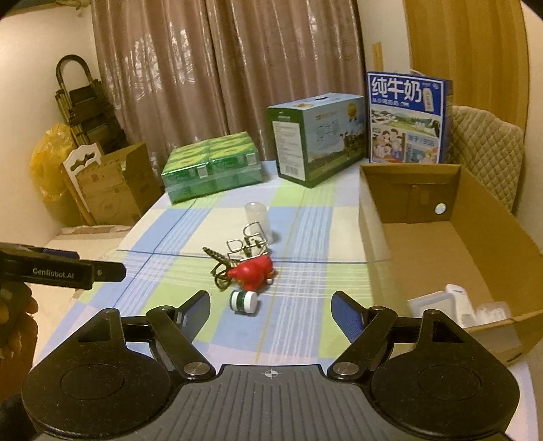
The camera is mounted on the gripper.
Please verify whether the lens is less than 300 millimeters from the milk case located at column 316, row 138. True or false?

false

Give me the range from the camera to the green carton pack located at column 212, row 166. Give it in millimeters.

That's 637 millimeters.

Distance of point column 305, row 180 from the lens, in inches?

24.7 inches or so.

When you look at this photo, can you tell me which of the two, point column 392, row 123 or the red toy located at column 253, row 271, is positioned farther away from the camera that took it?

Point column 392, row 123 is the more distant one.

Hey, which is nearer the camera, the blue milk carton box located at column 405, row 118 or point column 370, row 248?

Point column 370, row 248 sits closer.

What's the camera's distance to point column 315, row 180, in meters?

The camera is 0.636 meters from point column 315, row 180.

